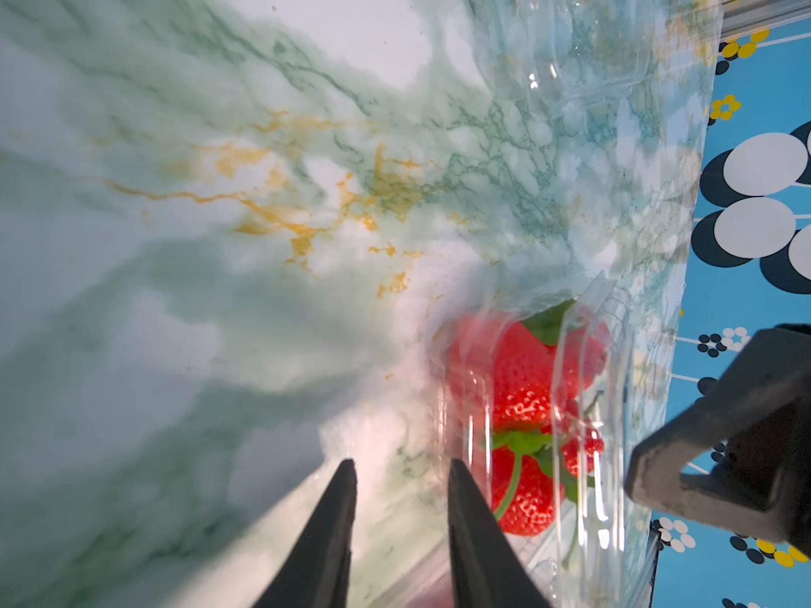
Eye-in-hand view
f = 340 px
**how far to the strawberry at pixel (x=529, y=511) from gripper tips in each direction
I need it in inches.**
right 1.9 / down 1.4 / forward 0.5

